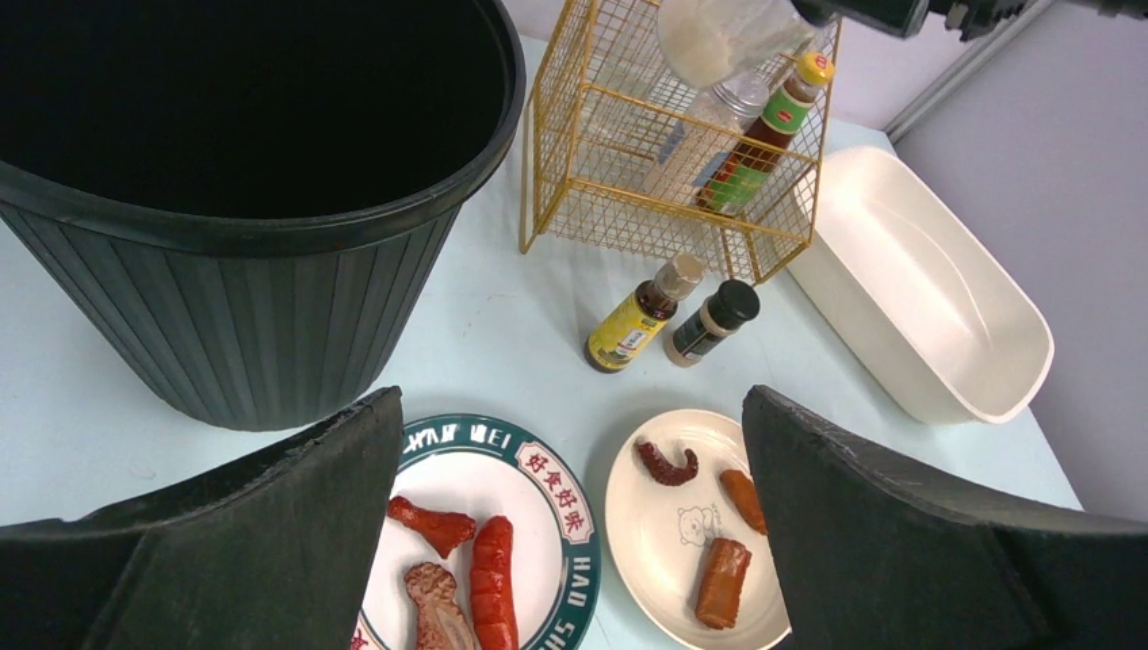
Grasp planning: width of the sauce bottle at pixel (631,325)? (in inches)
1.4 in
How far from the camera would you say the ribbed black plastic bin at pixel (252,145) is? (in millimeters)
398 mm
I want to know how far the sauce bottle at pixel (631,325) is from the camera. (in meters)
0.476 m
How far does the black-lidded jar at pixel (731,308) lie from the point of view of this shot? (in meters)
0.501 m
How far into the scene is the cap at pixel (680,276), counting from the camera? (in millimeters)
427 mm
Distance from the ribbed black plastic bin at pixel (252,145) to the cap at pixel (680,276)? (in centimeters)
31.3 cm
